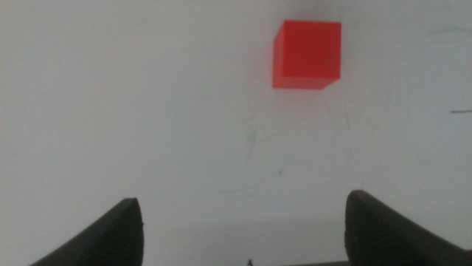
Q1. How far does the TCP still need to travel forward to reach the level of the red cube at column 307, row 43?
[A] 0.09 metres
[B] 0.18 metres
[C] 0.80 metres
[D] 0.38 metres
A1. B

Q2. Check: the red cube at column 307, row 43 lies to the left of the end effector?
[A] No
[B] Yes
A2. A

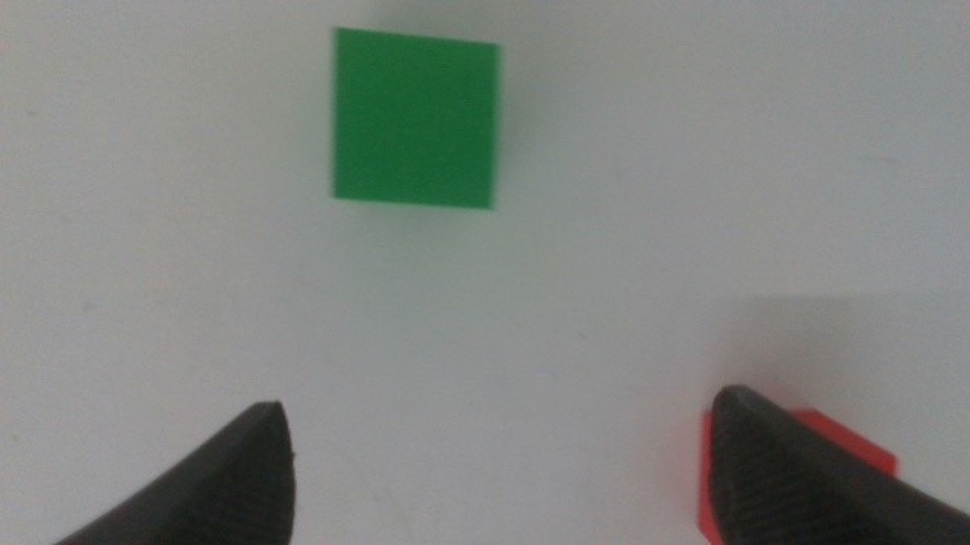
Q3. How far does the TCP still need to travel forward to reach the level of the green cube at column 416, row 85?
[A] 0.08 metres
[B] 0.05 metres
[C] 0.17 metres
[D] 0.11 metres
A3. D

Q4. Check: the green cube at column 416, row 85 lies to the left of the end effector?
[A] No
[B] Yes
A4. B

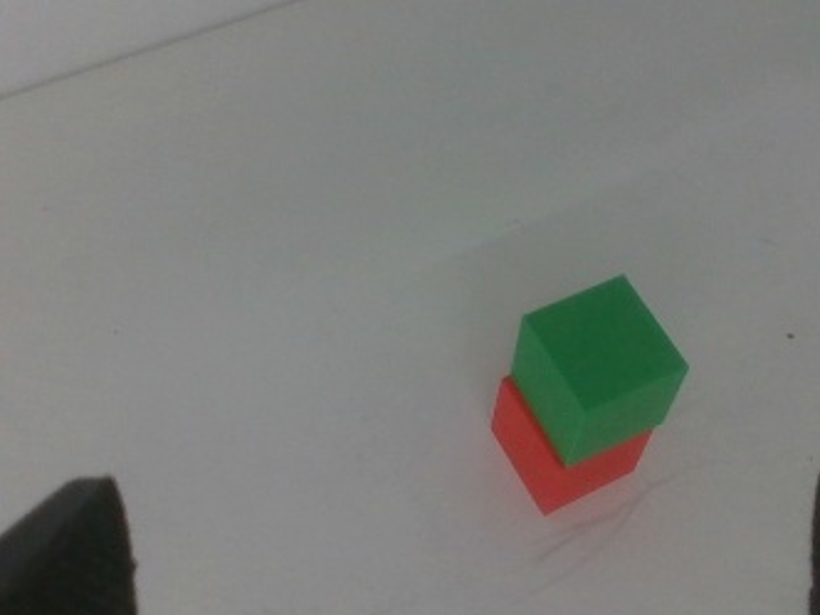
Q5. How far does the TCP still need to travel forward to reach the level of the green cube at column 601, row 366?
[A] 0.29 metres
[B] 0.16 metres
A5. A

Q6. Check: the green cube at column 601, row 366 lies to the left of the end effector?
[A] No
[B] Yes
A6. A

